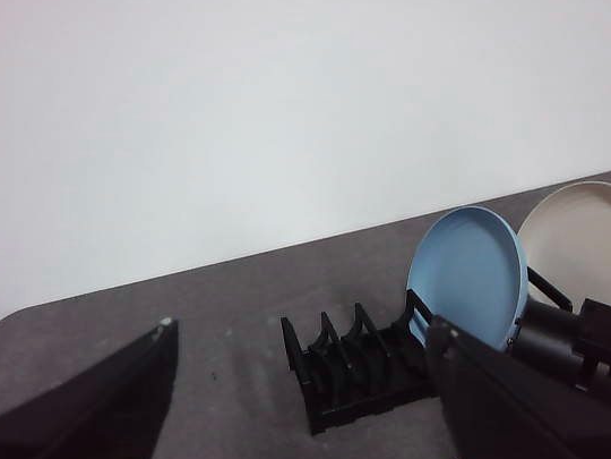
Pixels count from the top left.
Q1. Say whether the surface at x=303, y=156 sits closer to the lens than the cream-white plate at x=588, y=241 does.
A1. no

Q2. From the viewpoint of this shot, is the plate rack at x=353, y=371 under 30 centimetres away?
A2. no

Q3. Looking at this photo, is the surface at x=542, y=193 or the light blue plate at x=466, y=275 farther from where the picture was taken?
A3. the surface at x=542, y=193

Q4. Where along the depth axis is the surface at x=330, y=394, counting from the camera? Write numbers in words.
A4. sixty centimetres

